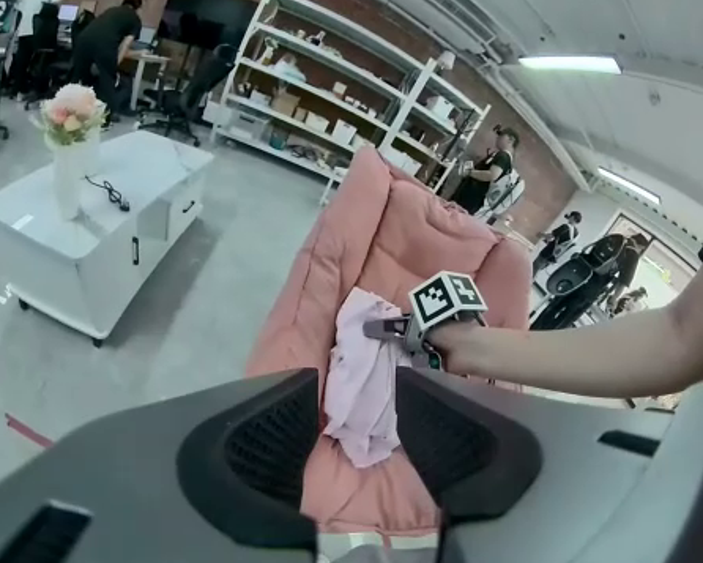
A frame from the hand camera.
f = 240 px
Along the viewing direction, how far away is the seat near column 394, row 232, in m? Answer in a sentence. The z-distance from the camera to the seat near column 394, row 232 is 0.63 m.
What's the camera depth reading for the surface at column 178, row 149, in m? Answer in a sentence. The surface at column 178, row 149 has a depth from the camera of 1.05 m.
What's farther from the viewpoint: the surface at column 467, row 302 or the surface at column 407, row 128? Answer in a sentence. Of the surface at column 467, row 302 and the surface at column 407, row 128, the camera is farther from the surface at column 407, row 128.
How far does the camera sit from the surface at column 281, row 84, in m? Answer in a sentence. The photo places the surface at column 281, row 84 at a depth of 2.24 m.
